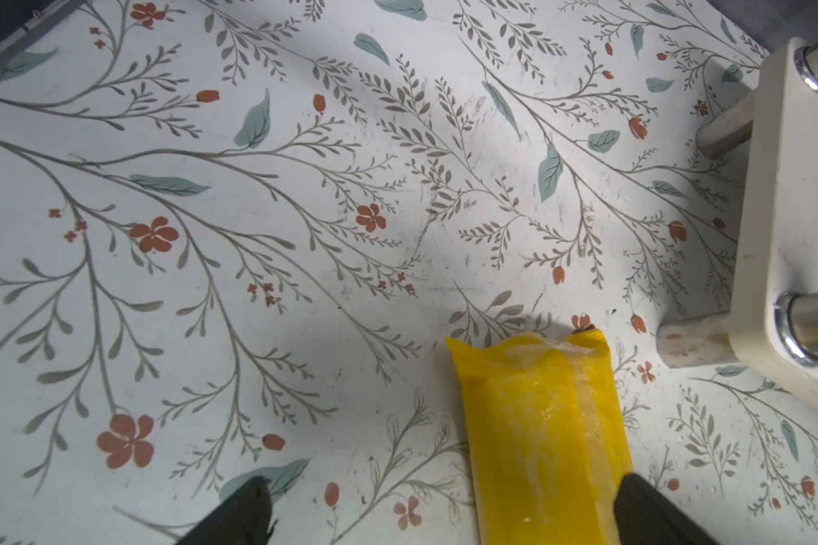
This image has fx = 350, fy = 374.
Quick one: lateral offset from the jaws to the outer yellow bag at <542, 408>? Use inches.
Right by 1.6in
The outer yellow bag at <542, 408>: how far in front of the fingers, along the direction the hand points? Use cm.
~4.4cm
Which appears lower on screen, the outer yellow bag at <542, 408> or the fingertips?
The fingertips
